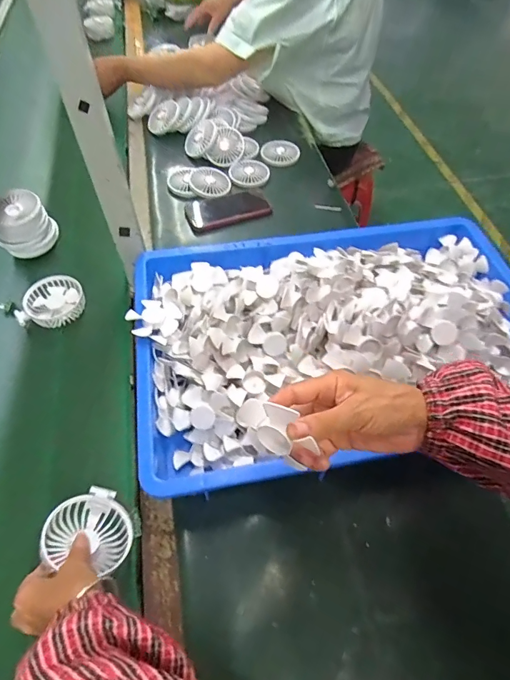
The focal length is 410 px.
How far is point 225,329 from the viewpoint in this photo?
21.34 inches

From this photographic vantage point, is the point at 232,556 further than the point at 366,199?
No

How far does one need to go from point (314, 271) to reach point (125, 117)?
2.469ft

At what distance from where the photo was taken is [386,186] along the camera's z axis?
208.7 centimetres

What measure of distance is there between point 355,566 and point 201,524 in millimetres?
182

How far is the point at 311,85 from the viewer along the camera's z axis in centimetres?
100.4

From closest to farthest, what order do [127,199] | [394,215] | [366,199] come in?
[127,199]
[366,199]
[394,215]

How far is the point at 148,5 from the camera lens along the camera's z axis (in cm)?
134.5

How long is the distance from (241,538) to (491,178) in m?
2.105

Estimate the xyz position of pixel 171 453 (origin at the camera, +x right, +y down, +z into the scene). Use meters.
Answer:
(-0.107, 0.145, 0.528)

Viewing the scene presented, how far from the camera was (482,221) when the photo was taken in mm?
1890

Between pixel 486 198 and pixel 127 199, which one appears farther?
pixel 486 198

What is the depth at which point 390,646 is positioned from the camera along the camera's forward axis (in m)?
0.425

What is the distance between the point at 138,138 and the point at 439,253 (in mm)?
707

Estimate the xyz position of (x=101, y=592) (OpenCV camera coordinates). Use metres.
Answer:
(-0.128, 0.211, 0.346)

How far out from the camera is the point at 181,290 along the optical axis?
594 mm

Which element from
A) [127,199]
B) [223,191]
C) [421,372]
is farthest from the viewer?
[223,191]

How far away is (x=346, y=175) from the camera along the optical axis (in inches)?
51.38

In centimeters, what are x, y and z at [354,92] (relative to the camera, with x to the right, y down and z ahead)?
(25.1, -62.4, 104.6)

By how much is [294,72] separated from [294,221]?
1.365ft

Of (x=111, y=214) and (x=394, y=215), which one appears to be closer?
(x=111, y=214)

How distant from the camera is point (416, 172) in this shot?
2.006m

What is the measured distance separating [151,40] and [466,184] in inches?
58.47
